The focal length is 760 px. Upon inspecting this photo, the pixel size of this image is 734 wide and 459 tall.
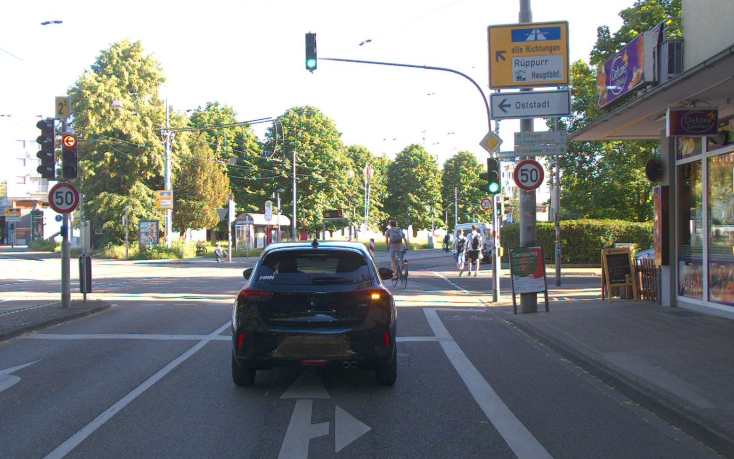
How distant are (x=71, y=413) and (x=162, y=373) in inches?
72.4

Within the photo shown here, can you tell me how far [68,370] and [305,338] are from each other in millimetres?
3284

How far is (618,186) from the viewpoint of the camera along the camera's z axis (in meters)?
34.6

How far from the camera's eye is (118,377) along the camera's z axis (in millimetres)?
8126

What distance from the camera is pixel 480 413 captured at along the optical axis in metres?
6.67

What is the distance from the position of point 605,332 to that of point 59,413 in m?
7.60

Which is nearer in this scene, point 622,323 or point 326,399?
point 326,399

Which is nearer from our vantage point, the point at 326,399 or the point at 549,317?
the point at 326,399

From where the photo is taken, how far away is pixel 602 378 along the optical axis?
8310mm

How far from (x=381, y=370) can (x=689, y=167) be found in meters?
9.25

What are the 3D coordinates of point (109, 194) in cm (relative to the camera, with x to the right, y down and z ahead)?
(-1905, -244, 5583)

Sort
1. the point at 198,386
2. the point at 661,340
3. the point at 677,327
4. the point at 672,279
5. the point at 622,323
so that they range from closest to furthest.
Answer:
the point at 198,386 < the point at 661,340 < the point at 677,327 < the point at 622,323 < the point at 672,279

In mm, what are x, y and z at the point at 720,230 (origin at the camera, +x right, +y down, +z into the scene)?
(5826, 21, 12703)

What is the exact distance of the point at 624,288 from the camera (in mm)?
17291

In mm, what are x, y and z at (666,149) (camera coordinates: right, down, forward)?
(5632, -1440, 14452)

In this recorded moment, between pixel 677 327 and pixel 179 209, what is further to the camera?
pixel 179 209

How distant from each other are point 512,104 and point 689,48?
10.7ft

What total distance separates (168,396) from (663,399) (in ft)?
14.7

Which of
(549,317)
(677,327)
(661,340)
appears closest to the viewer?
(661,340)

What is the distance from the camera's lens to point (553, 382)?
26.2 feet

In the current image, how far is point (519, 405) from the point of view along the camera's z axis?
688 centimetres

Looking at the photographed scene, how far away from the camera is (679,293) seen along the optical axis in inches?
558

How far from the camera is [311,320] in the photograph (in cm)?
720
